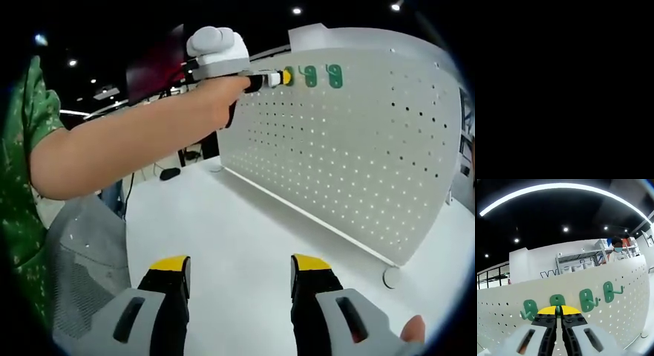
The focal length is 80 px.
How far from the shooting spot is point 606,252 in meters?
2.534

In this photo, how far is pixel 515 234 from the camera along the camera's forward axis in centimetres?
207.4

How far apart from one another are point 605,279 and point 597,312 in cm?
6.9

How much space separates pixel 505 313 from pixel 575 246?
2.968 m

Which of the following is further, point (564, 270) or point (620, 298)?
point (564, 270)

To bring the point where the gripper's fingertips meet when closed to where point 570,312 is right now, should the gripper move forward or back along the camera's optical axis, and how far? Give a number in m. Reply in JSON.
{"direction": "back", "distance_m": 0.043}

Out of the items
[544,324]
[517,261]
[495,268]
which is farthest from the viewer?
[495,268]

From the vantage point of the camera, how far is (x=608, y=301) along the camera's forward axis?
0.434ft

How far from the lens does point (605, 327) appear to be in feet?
0.392

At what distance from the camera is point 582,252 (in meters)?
2.257

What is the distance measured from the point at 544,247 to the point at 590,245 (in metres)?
1.826

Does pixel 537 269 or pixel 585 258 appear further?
pixel 585 258

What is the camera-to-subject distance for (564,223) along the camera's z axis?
7.467ft

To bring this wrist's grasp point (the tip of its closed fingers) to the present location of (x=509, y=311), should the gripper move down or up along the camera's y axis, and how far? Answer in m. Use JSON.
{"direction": "down", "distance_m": 0.036}

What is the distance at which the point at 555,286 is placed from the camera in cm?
12.9

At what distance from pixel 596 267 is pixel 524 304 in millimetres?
152

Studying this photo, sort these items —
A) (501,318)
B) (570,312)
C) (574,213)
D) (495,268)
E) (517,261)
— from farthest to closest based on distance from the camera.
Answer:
(495,268)
(517,261)
(574,213)
(501,318)
(570,312)

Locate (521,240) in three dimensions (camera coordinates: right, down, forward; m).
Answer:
(-1.579, -0.987, 2.368)

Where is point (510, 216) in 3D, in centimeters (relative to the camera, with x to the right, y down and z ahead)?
(-147.1, -143.2, 138.9)

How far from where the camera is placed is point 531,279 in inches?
92.86

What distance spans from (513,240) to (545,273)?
1656mm

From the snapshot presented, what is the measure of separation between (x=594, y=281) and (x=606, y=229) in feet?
12.219

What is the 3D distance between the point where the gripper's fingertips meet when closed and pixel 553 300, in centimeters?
0.5

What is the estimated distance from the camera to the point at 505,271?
9.236 ft

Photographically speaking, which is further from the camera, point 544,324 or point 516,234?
point 516,234

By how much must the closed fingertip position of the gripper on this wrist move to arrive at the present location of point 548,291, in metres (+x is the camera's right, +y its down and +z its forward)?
(-0.012, -0.012, 0.004)

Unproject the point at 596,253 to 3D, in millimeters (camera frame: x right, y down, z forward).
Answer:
(1158, -495, 2694)
